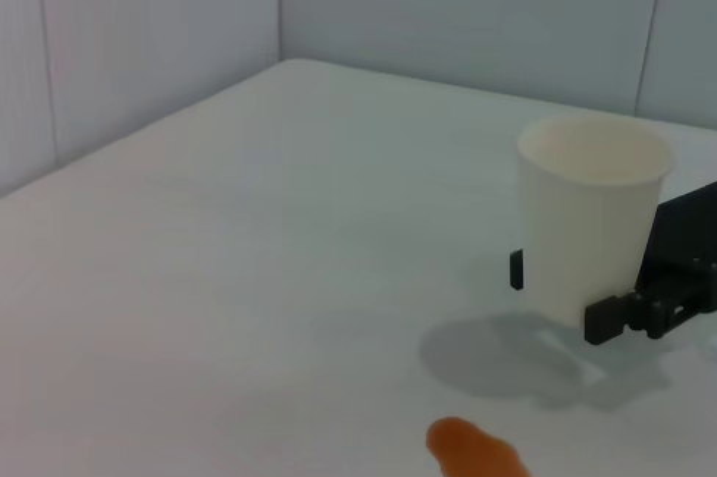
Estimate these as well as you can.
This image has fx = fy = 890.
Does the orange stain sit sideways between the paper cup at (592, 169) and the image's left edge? yes
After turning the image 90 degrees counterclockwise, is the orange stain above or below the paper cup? below
